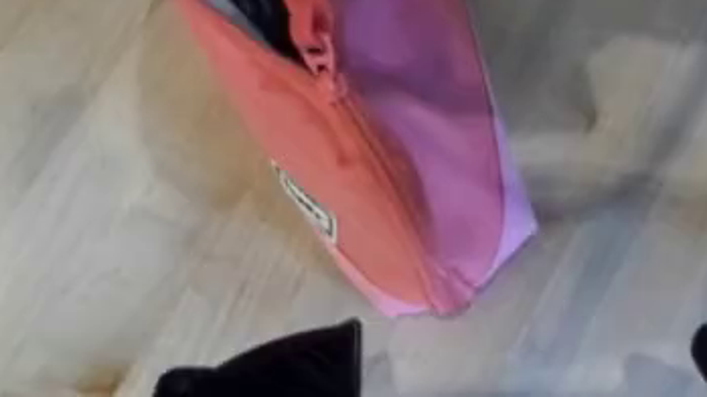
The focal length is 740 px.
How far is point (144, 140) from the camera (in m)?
0.346
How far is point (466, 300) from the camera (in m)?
0.283
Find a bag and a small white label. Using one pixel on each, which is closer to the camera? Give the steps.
Bag: at (361, 92), depth ≈ 24.2 cm
Small white label: at (321, 217), depth ≈ 28.8 cm
Compare the depths: 24.2 < 28.8
Closer: bag
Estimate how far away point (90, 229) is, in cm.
33.8
